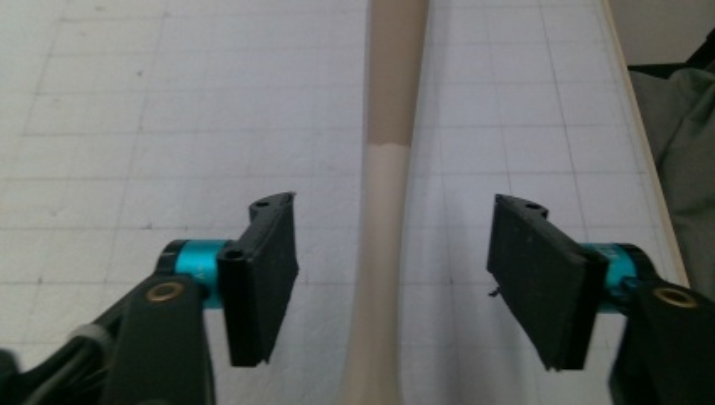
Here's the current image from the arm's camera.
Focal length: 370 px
Relative to the camera, the surface at (304, 34) is deeper than the surface at (425, 252) by 3 cm.
The estimated depth of the surface at (253, 313) from the camera is 7 cm.
Ranking the surface at (322, 272) and the surface at (668, 304) by depth, the farther comes out as the surface at (322, 272).
Between the surface at (322, 272) and the surface at (467, 377), the distance is 6 cm.
Of the surface at (467, 377) and the surface at (435, 108), the one nearer the lens is the surface at (467, 377).
The segment joining the surface at (425, 252) and the surface at (435, 108) has a length of 6 cm.
Measured point to point, the surface at (253, 313) and the surface at (668, 304) are 7 cm apart.
